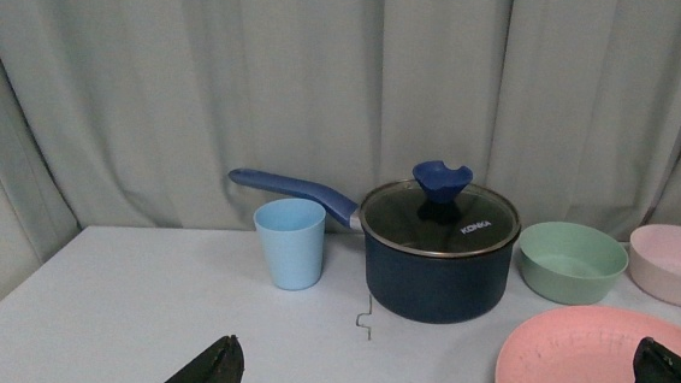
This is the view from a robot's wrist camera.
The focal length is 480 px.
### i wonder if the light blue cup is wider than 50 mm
Yes.

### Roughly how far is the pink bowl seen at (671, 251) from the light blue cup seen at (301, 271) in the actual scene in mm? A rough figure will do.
459 mm.

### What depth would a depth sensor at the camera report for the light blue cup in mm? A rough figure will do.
529 mm.

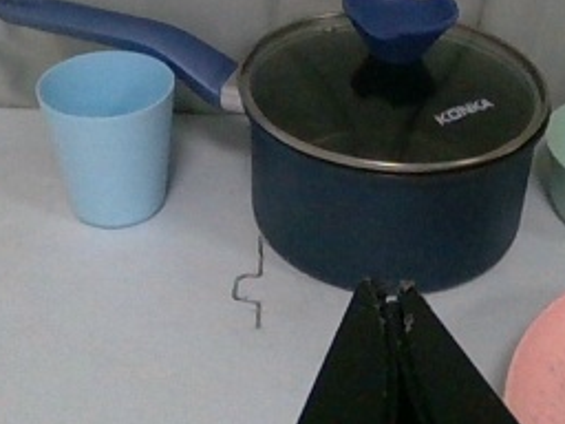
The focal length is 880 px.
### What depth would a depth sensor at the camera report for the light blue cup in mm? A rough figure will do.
489 mm.

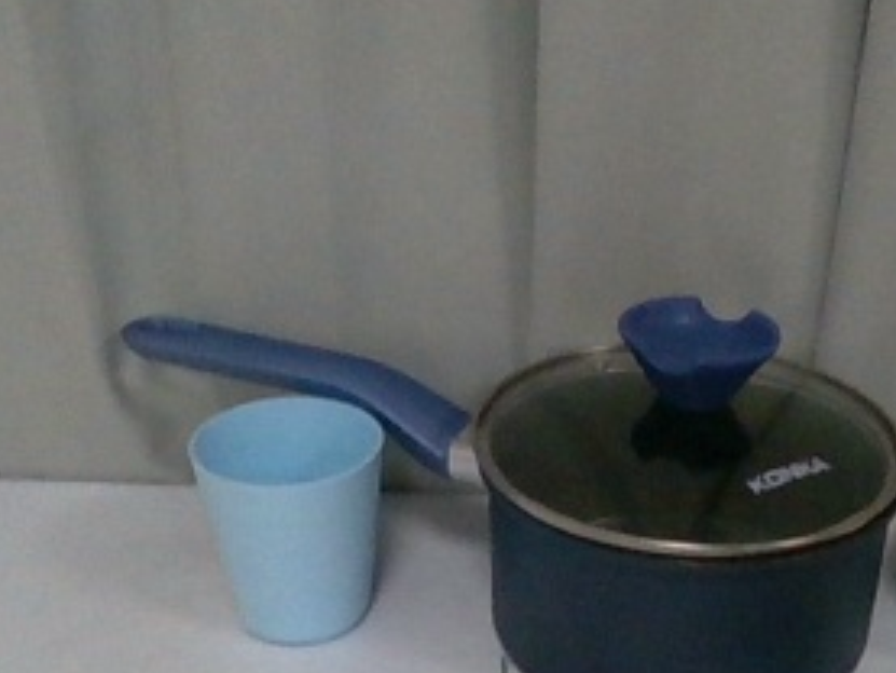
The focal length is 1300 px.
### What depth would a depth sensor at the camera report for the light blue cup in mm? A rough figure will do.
513 mm.

